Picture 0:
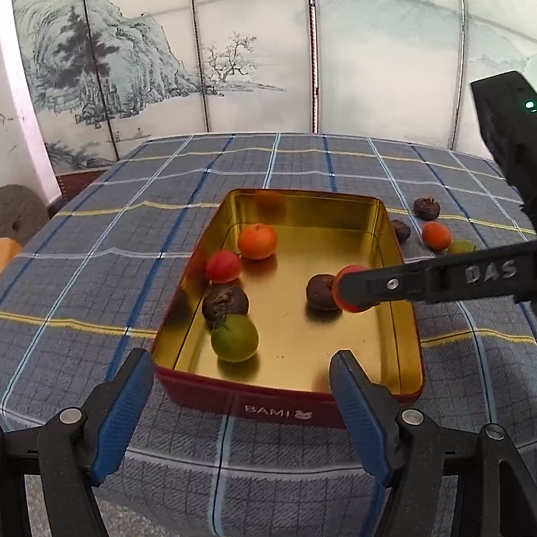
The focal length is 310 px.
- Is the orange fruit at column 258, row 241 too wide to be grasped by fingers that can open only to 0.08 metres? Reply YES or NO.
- NO
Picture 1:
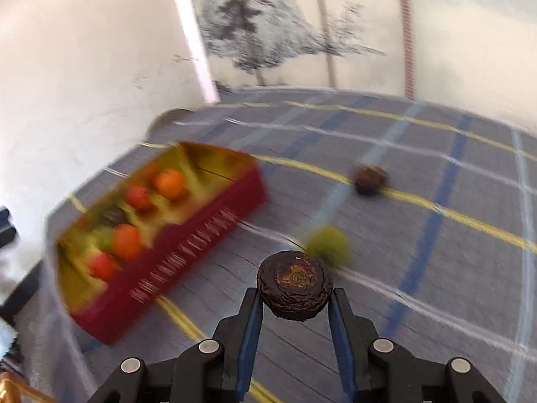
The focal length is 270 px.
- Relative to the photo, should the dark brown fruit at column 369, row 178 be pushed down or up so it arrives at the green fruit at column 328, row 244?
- Down
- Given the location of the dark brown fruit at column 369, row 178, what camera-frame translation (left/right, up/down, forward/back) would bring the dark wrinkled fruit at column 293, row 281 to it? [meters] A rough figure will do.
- 0.08 metres right, 0.07 metres up and 0.14 metres forward
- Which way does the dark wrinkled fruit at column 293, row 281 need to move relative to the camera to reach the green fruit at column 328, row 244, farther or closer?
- Farther
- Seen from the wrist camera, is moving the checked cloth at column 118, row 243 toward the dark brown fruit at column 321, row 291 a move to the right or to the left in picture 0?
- Right
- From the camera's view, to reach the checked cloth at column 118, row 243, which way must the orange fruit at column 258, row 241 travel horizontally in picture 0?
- Left
